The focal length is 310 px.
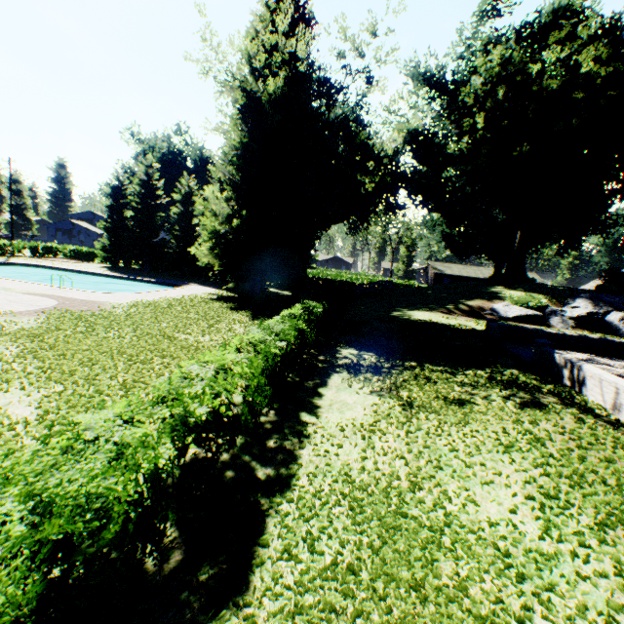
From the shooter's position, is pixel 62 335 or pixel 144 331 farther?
pixel 144 331

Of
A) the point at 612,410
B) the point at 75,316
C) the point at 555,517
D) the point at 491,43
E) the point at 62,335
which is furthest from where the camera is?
the point at 491,43

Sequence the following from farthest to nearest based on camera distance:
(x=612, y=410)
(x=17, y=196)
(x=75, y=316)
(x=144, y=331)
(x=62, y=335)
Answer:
(x=17, y=196) → (x=75, y=316) → (x=144, y=331) → (x=62, y=335) → (x=612, y=410)

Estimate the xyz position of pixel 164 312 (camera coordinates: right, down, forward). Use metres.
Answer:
(-8.10, 0.03, 17.11)

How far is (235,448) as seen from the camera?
6.13 metres

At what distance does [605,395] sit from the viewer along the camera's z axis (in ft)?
26.6

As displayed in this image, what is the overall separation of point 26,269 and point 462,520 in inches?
1733

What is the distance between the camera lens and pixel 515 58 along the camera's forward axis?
29.5 m

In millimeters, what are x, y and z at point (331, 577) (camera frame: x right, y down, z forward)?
(218, 3040, 3570)

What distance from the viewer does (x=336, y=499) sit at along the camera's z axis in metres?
4.75

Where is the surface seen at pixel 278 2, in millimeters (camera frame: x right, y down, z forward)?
(-2539, -23363, 23547)

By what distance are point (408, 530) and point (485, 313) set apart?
84.1ft

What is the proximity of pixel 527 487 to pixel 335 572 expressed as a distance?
3519 mm

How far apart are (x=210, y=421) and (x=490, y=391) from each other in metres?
8.15

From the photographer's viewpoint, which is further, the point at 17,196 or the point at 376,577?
the point at 17,196

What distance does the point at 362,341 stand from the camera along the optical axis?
16.1 meters

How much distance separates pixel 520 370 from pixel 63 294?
2422cm

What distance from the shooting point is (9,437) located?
5699mm

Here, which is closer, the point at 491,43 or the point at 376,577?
the point at 376,577

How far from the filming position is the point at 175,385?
4.91m

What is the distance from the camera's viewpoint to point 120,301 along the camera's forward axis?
19.2 metres

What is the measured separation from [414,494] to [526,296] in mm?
27865

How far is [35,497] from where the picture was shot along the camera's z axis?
257 cm
